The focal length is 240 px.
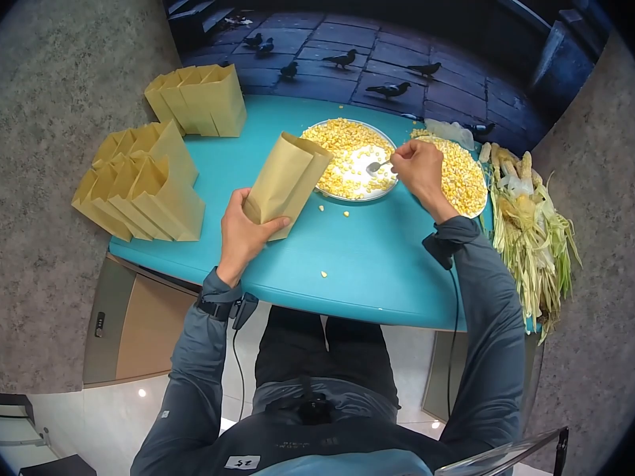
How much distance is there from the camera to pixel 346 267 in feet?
1.525

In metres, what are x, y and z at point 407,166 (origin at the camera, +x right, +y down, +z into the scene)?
(0.156, -0.123, 0.389)

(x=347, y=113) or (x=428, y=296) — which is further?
(x=347, y=113)

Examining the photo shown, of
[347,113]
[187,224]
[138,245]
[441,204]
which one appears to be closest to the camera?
[441,204]

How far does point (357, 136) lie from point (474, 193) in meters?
0.322

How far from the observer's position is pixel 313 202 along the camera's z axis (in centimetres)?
51.3

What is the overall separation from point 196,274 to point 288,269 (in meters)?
0.233

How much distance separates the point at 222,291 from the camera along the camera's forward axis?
359mm

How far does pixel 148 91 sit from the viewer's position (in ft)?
1.369

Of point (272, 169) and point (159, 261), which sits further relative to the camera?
point (159, 261)

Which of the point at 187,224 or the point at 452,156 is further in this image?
the point at 452,156

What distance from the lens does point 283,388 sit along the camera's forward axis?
1.575 ft

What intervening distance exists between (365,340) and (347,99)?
0.698 meters

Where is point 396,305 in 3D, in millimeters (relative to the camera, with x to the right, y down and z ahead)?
(152, 127, 434)

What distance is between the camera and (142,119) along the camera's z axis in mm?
465

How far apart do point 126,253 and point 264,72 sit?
2.030 feet

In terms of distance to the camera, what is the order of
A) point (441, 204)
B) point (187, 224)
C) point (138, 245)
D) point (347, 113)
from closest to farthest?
point (441, 204) < point (187, 224) < point (138, 245) < point (347, 113)

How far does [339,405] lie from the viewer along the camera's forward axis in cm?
42.1

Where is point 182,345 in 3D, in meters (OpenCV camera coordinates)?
(-0.227, 0.184, 0.338)

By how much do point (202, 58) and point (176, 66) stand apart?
87mm

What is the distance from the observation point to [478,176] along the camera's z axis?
19.90 inches

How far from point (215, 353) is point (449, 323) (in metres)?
0.439

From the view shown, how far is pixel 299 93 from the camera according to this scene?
0.632 metres
